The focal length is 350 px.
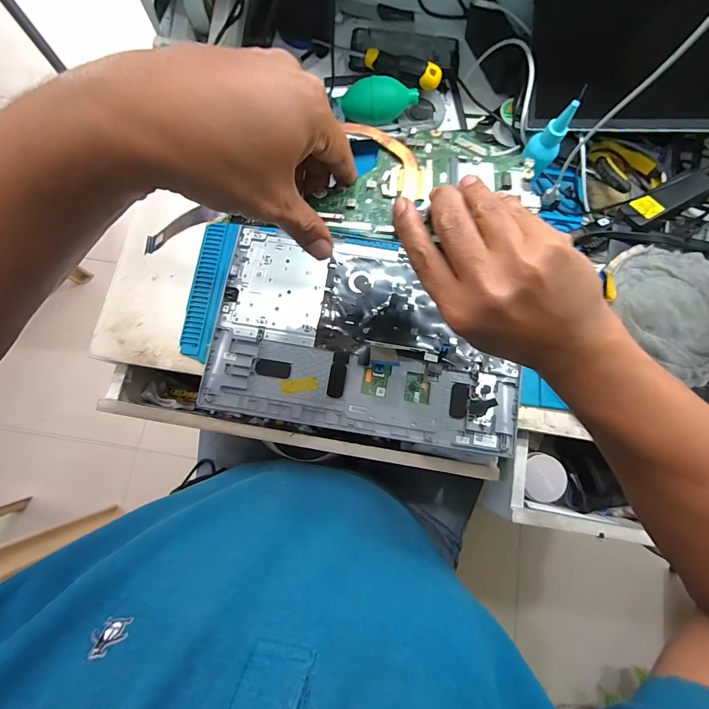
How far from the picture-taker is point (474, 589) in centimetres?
112.6

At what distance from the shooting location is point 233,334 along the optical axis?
414mm

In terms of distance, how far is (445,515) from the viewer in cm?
54.3

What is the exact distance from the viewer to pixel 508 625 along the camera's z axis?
1.039 m

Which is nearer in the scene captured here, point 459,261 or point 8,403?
point 459,261

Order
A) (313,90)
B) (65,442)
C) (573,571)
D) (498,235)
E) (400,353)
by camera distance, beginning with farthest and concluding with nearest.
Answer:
(65,442) > (573,571) > (400,353) > (498,235) > (313,90)

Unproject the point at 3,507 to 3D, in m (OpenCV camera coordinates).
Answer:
(-1.086, 0.474, 1.078)

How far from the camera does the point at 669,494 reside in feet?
0.741

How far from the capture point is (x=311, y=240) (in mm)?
244

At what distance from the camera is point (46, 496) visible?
114.5cm

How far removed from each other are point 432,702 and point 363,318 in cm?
32.8

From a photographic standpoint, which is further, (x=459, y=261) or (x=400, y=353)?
(x=400, y=353)

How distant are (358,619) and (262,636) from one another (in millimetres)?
62

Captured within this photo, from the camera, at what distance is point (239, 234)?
434 millimetres

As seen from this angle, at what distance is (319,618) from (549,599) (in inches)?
42.09

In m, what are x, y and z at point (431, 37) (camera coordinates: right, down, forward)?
(0.115, -0.473, 0.520)

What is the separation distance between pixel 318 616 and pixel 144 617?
10.3 cm

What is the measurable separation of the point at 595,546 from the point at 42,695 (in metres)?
1.123

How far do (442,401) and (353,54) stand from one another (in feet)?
1.653

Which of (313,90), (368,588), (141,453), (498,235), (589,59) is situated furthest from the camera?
(141,453)

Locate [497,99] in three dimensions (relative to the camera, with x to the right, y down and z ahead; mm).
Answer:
(205, -364, 498)

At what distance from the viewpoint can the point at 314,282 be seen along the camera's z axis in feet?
1.410

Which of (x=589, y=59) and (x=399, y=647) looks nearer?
(x=399, y=647)
